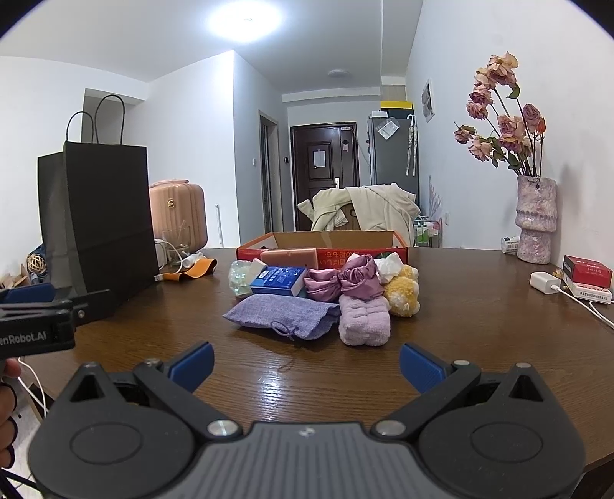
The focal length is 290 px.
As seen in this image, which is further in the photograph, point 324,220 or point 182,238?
point 324,220

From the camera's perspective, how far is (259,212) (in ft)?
12.04

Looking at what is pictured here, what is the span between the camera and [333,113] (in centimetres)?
439.5

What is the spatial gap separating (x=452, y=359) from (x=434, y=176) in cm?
231.5

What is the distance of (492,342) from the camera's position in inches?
11.63

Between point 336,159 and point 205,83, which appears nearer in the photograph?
point 205,83

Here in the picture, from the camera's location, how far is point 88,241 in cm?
39.4

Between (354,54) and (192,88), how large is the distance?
6.674 ft

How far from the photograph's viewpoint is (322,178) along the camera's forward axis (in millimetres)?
4838

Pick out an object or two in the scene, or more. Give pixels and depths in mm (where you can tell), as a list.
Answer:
- fluffy yellow pom-pom toy (403, 294): 366 mm
- red cardboard box (326, 248)
- brown wooden desk (460, 315): 374 mm
- blue tissue packet (278, 280): 413 mm
- lilac woven drawstring pouch (282, 315): 343 mm
- shiny purple satin scrunchie (345, 282): 389 mm

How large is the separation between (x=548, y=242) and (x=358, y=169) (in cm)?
443.3

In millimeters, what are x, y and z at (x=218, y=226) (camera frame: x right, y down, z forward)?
(-1028, -573, 3103)

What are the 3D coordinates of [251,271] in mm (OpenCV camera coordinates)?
(-92, -9, 452)

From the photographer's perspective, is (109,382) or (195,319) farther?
(195,319)

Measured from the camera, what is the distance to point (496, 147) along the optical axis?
2.175 feet

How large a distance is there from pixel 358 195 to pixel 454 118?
0.89 m

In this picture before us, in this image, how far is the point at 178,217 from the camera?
0.77 meters

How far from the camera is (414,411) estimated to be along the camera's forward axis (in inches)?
2.45
